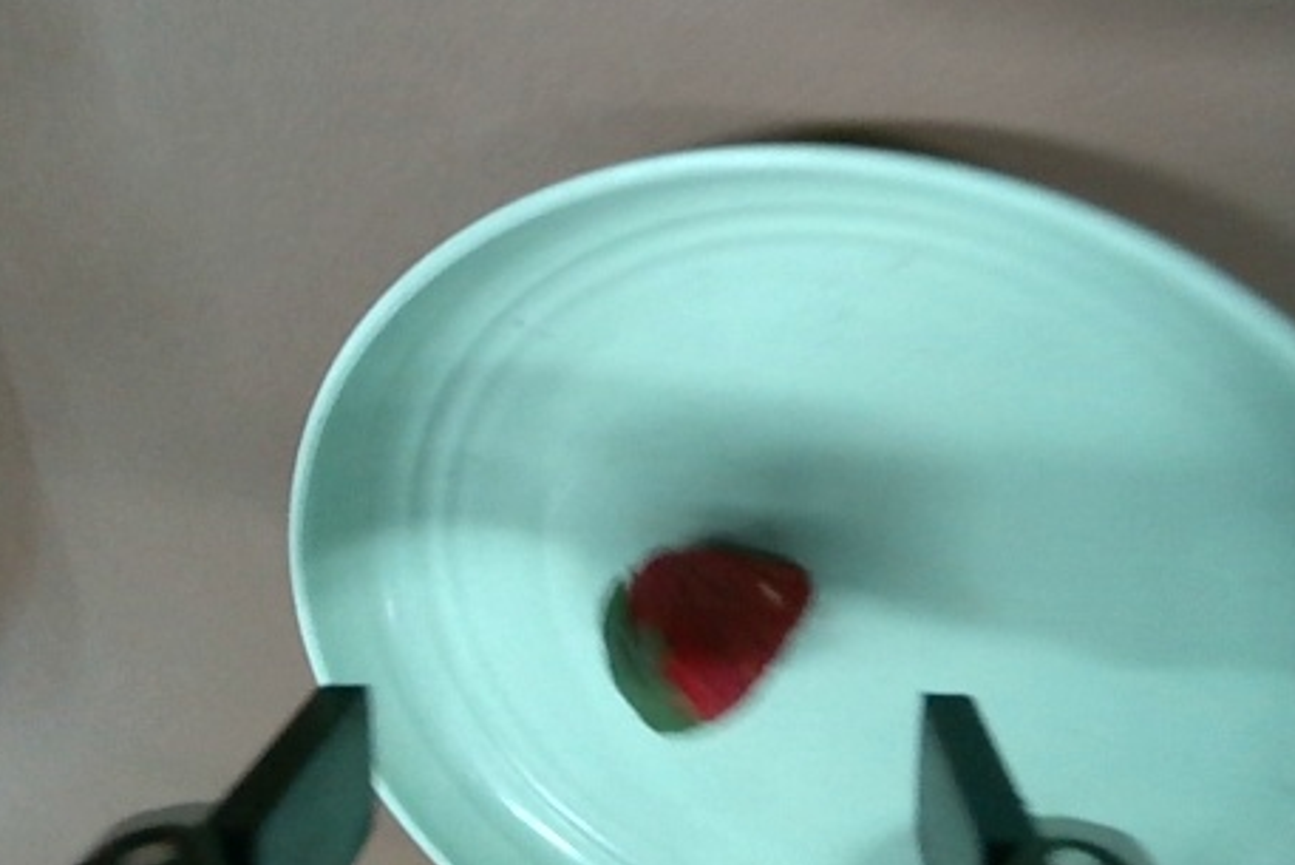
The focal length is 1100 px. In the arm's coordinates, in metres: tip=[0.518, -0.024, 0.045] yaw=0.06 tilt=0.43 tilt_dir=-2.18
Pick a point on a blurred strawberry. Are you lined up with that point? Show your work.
Blurred strawberry: at (707, 633)
Going straight down, the gripper lands at: (688, 674)
Offset right in the image ≈ 0.002 m
Offset up in the image ≈ 0.005 m
Image right, in the arm's axes = (cos(yaw), sin(yaw)) = (cos(0.06), sin(0.06)) = (0.998, 0.060)
Image up, in the arm's axes = (-sin(yaw), cos(yaw)) = (-0.060, 0.998)
Move = offset right × image right + offset up × image up = 0.002 × (0.998, 0.060) + 0.005 × (-0.060, 0.998) = (0.002, 0.005) m
New position = tip + move = (0.518, -0.024) + (0.002, 0.005) = (0.520, -0.019) m
Length of the move = √(0.002² + 0.005²) = 0.005 m
Lined up (within 0.02 m)? 0.005 < 0.02, so yes
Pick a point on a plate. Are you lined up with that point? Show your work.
Plate: at (1072, 489)
Going straight down, the gripper lands at: (688, 674)
Offset right in the image ≈ 0.059 m
Offset up in the image ≈ 0.031 m
Image right, in the arm's axes = (cos(yaw), sin(yaw)) = (cos(0.06), sin(0.06)) = (0.998, 0.060)
Image up, in the arm's axes = (-sin(yaw), cos(yaw)) = (-0.060, 0.998)
Move = offset right × image right + offset up × image up = 0.059 × (0.998, 0.060) + 0.031 × (-0.060, 0.998) = (0.057, 0.034) m
New position = tip + move = (0.518, -0.024) + (0.057, 0.034) = (0.575, 0.010) m
Length of the move = √(0.057² + 0.034²) = 0.066 m
Lined up (within 0.02 m)? 0.066 ≥ 0.02, so no
